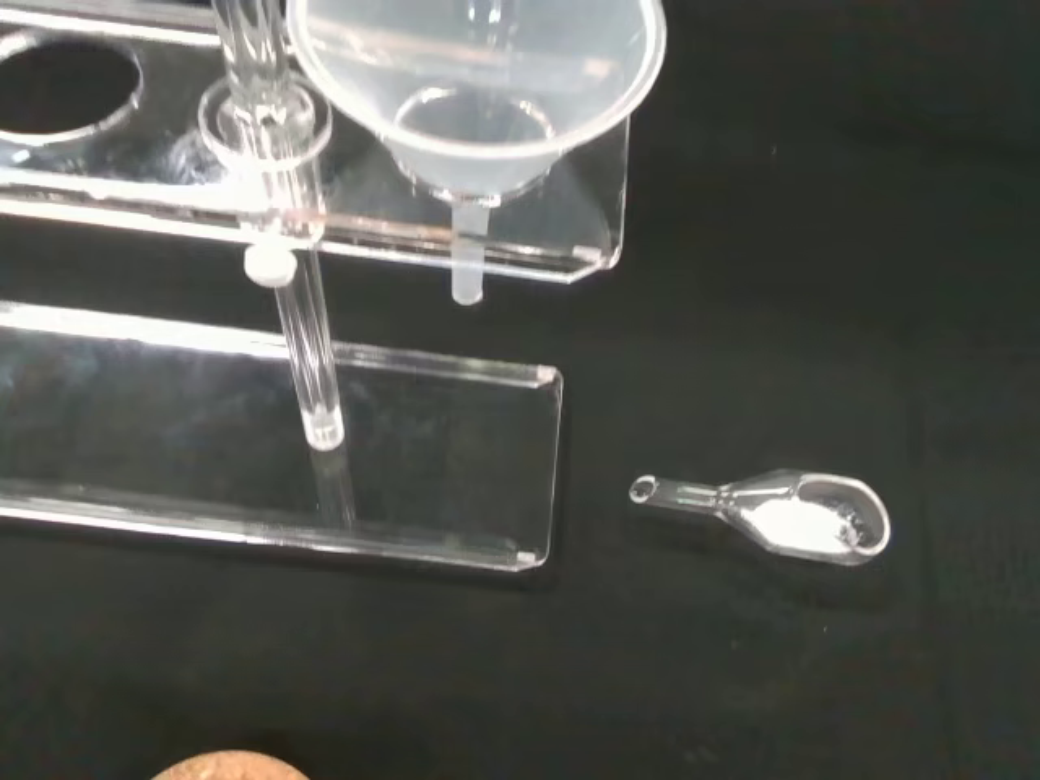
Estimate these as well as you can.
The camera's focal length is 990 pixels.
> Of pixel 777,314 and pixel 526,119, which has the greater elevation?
Of pixel 777,314 and pixel 526,119, pixel 526,119 is higher.
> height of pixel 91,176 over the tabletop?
Pixel 91,176 is 7.0 inches above the tabletop.
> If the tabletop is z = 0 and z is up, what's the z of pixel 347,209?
Pixel 347,209 is 7.1 inches above the tabletop.
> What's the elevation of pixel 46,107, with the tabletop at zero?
Pixel 46,107 is 6.6 inches above the tabletop.
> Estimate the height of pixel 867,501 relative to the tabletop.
Pixel 867,501 is 0.6 inches above the tabletop.
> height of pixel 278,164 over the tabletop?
Pixel 278,164 is 7.1 inches above the tabletop.
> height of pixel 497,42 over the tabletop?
Pixel 497,42 is 7.8 inches above the tabletop.
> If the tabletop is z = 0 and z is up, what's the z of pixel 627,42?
Measured up from the tabletop, pixel 627,42 is at 8.7 inches.
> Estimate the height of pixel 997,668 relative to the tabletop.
Measured up from the tabletop, pixel 997,668 is at 0.0 inches.
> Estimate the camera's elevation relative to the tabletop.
The lens's height over the tabletop is 14.9 inches.
